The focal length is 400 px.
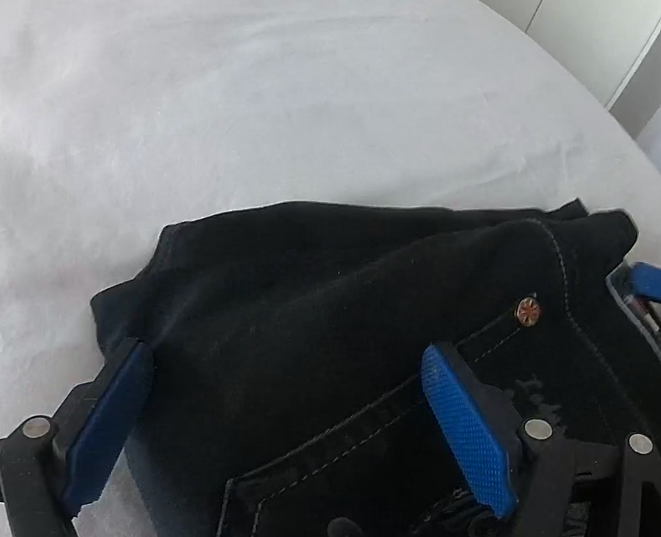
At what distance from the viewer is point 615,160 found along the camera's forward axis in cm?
33.0

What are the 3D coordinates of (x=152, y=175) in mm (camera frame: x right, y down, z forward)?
(-78, -41, 161)

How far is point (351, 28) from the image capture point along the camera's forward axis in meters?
0.301

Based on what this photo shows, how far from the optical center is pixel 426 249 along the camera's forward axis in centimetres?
13.5

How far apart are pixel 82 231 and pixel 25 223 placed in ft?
0.093

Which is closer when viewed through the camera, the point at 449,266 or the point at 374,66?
the point at 449,266

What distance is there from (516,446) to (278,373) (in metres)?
0.064

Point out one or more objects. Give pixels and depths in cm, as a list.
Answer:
- white-sheeted bed (167, 82): 19.8 cm
- pants (362, 316): 11.8 cm

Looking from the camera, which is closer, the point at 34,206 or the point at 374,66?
the point at 34,206

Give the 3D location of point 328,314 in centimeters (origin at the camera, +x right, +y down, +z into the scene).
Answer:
(-0.1, 1.3, 11.6)

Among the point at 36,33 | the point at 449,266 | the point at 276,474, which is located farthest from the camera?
the point at 36,33

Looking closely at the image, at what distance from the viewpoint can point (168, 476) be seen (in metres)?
0.092

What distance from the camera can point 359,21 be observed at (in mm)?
315

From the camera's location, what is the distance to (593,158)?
0.308 meters

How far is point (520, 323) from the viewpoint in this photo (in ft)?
0.440

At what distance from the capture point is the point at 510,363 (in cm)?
12.8

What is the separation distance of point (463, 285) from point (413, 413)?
4.6 cm

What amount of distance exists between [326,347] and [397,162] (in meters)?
0.131
